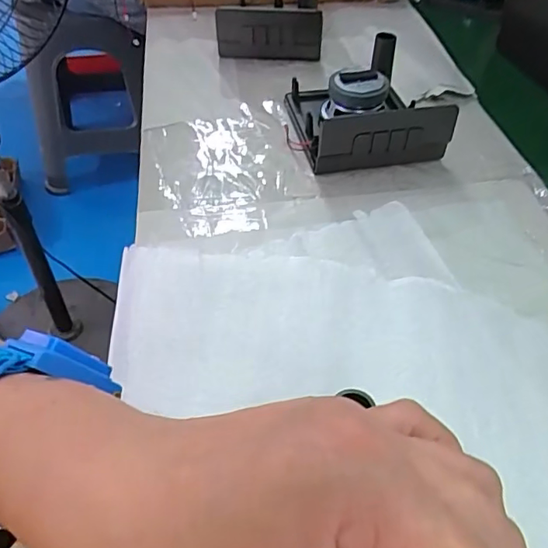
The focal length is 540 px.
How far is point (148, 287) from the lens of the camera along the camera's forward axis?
1.184 feet

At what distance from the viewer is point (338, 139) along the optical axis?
450mm

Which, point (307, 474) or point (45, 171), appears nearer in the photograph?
point (307, 474)

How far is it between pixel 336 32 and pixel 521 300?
0.503 meters

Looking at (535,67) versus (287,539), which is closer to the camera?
(287,539)

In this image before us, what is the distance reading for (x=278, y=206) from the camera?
1.454ft

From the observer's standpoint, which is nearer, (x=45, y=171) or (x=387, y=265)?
(x=387, y=265)

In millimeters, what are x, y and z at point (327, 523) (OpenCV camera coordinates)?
(12, 54, 118)

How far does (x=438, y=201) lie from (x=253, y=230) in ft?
0.524

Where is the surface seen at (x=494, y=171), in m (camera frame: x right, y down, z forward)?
(0.195, -0.091, 0.477)

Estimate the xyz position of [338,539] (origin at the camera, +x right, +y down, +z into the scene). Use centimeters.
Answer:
(1.4, 5.8, 11.8)

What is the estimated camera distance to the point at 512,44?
657 millimetres

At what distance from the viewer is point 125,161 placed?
1482 mm

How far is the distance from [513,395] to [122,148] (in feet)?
4.381

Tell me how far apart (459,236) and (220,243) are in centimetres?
18.4

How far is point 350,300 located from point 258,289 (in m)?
0.063

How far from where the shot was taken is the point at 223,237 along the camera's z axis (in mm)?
414

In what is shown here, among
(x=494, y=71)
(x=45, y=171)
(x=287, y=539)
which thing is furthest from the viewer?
(x=45, y=171)

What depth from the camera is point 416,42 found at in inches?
26.93

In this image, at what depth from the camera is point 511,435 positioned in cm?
29.4

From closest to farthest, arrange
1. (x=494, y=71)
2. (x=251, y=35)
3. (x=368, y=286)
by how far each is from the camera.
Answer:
(x=368, y=286), (x=251, y=35), (x=494, y=71)

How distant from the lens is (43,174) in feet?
5.070
